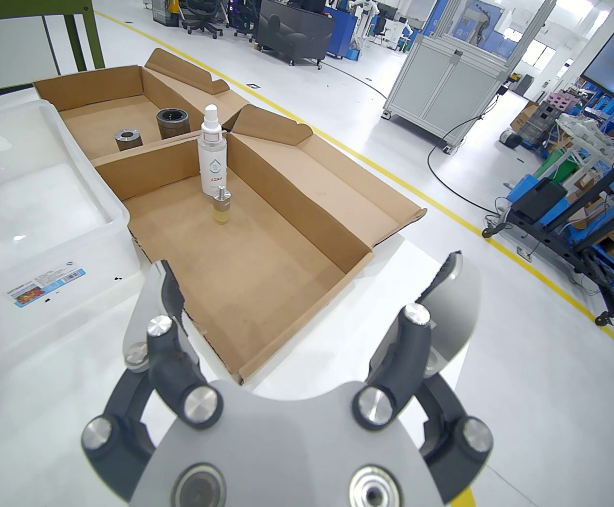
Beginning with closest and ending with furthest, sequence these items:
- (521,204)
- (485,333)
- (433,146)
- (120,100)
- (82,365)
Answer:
1. (82,365)
2. (120,100)
3. (485,333)
4. (521,204)
5. (433,146)

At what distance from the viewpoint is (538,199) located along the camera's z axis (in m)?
1.586

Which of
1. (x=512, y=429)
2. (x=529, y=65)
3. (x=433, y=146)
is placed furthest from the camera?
(x=529, y=65)

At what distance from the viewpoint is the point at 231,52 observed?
2.919 m

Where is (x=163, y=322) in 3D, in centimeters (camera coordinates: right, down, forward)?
(-5.2, 2.5, 8.1)

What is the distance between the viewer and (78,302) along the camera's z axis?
0.794 feet

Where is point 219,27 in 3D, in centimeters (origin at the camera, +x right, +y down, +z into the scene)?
(-152.8, -392.8, 361.8)

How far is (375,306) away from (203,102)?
0.556 m

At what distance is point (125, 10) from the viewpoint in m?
3.212

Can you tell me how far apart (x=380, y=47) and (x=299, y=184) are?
838.0 cm

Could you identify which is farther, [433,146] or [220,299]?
[433,146]

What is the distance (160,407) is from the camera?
212 millimetres

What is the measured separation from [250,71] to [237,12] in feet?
6.800

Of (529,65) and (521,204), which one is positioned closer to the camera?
(521,204)

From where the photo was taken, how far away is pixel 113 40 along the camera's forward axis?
2.288 meters

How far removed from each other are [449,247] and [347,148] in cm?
115.2

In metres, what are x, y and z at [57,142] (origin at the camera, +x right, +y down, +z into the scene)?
(-0.405, -0.178, 0.327)

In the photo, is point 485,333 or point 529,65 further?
point 529,65

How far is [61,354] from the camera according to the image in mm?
217

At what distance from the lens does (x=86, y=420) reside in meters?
0.195

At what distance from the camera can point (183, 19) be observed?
3049 mm

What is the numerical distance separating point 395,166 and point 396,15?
6778 millimetres

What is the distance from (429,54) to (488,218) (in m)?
1.812
